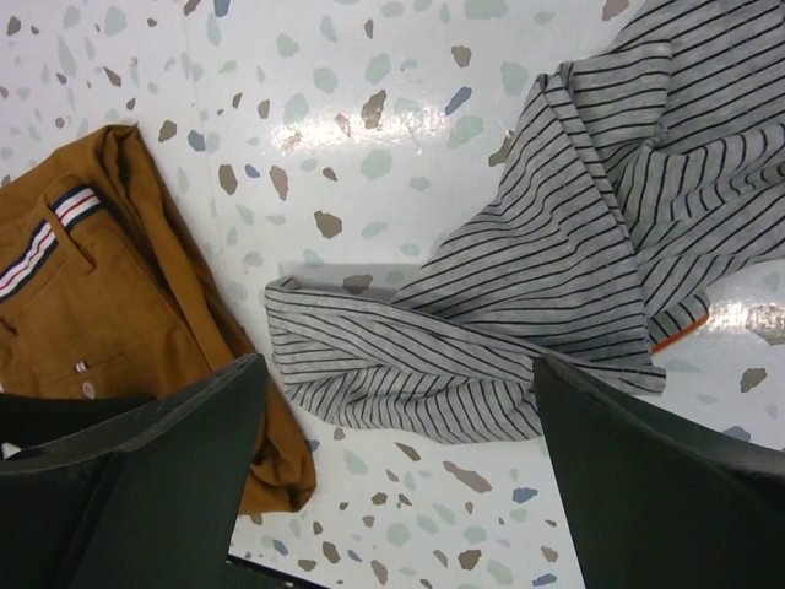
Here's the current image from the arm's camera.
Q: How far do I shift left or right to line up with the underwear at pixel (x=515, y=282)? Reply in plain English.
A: Estimate: 5.3 cm right.
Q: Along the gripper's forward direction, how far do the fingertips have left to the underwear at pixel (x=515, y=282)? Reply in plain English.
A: About 6.6 cm, forward only.
